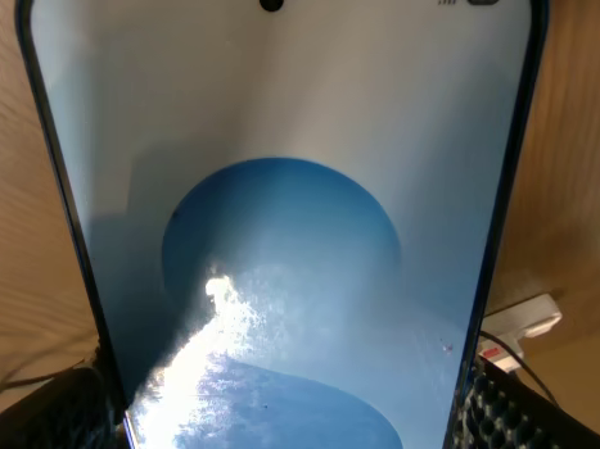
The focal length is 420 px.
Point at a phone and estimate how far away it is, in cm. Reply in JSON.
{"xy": [283, 135], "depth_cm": 6.8}
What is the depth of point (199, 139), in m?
0.069
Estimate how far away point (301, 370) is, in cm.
8.7
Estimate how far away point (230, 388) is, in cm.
9.0
